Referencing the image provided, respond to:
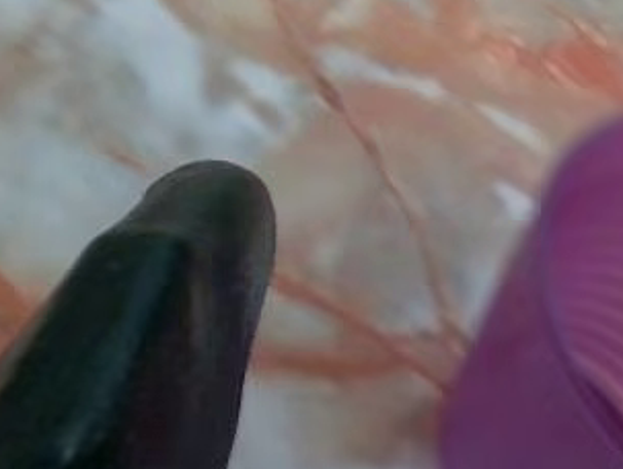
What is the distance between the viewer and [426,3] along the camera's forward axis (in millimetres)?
251

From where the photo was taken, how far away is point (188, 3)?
232 mm

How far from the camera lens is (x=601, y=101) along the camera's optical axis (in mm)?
242

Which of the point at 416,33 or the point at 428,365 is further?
the point at 416,33

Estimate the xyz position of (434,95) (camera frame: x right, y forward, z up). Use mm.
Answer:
(35, 230, 39)

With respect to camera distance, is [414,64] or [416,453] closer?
[416,453]

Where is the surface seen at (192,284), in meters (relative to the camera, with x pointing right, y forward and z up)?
(-0.010, 0.074, -0.004)

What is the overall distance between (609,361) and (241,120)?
10.7 cm

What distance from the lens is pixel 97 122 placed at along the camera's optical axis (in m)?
0.21

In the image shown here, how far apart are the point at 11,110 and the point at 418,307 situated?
0.350ft

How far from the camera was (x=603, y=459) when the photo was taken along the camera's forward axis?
0.10 meters

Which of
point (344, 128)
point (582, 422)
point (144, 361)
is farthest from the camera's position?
point (344, 128)

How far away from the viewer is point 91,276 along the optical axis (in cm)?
7.3

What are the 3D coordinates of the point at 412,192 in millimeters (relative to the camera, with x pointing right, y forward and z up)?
(26, 211, 11)

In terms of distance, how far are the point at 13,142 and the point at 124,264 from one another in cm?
13.9

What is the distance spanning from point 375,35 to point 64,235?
0.10 metres

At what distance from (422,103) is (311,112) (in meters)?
0.03

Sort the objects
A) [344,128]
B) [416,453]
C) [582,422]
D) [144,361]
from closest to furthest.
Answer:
[144,361]
[582,422]
[416,453]
[344,128]

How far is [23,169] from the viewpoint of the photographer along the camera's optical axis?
19.6 centimetres

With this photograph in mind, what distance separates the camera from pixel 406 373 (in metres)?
0.18

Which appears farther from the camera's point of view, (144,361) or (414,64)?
(414,64)

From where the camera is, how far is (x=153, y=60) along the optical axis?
219 millimetres
